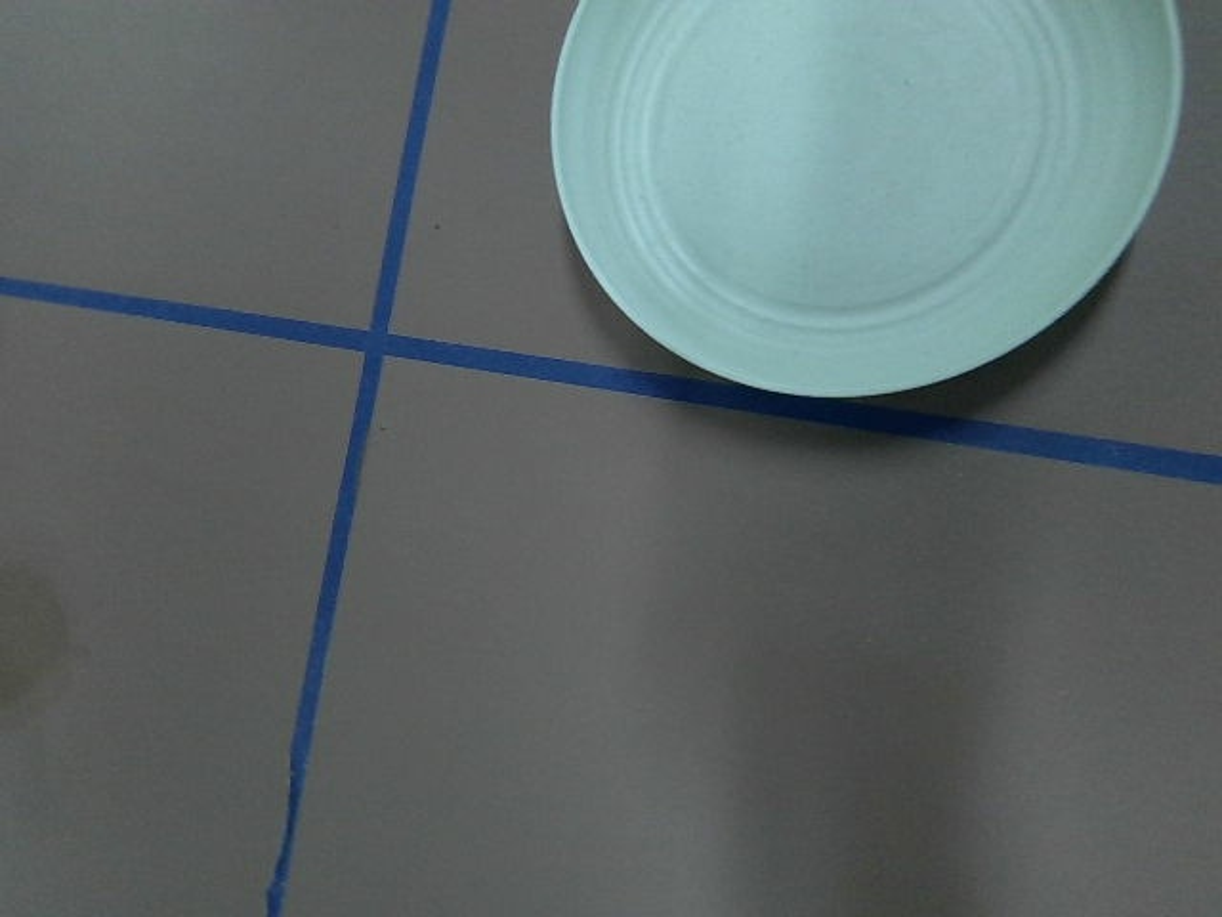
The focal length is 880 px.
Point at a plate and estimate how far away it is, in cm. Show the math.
Pixel: (829, 195)
Endpoints: (562, 197), (1154, 197)
Apparent size = 1154 - 562 = 592 px
Actual size ≈ 21.4 cm
Depth = focal length · actual size / apparent size = 880 · 21.4 / 592 = 31.8 cm
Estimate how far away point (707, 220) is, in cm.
36.3
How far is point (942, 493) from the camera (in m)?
0.338
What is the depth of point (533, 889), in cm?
37.6
